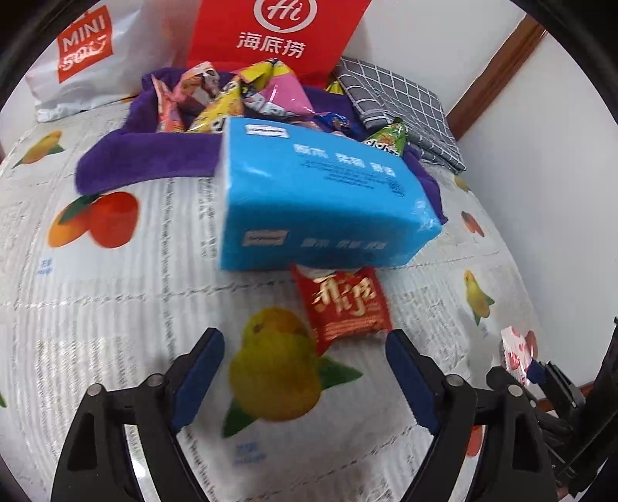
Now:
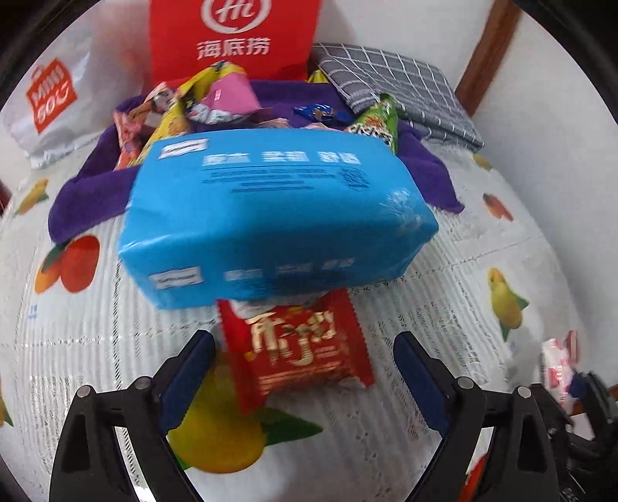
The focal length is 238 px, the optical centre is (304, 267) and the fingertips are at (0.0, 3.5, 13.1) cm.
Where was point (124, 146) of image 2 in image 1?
[169, 113]
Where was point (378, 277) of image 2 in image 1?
[394, 261]
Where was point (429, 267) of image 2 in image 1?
[423, 261]
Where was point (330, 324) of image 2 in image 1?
[372, 288]
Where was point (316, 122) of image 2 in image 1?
[337, 130]
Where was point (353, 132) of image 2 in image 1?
[369, 145]
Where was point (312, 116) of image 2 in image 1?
[331, 124]
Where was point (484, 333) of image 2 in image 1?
[462, 317]
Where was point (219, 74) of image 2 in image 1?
[274, 70]
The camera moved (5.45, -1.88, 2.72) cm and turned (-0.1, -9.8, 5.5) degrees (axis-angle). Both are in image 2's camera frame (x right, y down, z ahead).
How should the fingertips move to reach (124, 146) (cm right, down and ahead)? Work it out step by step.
In image 1: (169, 113)
Lens distortion: too large to triangulate
Depth by eye ≈ 14.6 cm
Right of the camera ≈ -16.1 cm
Down from the camera ≈ -10.9 cm
Offset = (right, down, depth) - fingertips = (-16.1, -10.9, 14.6) - (0.0, 3.5, 13.1) = (-16.1, -14.4, 1.5) cm
Between the fingers? no
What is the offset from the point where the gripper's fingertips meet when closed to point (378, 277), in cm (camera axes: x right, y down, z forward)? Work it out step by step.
In image 1: (394, 261)
Lens distortion: small
With the camera's turn undone = (394, 261) rotated by (0.1, 9.8, -5.5) degrees = (443, 249)
Parallax in x = 443 - 378 = 65 px
Pixels from centre = 443 - 304 = 139 px
Depth = (focal length * move right - pixels from centre * move ahead) / parallax = (238 * 5.45 - 139 * 2.72) / 65 = (1297.1 - 378.08) / 65 = 919.02 / 65 = 14.1 cm
Right of the camera = (x - centre x) * depth / focal length = (378 - 304) * 14.1 / 238 = 4.4 cm
Down from the camera = (y - centre y) * depth / focal length = (277 - 267) * 14.1 / 238 = 0.6 cm
Offset = (right, down, depth) - fingertips = (4.4, 0.6, 14.1) - (0.0, 3.5, 13.1) = (4.4, -2.9, 1.0) cm
Between the fingers? no
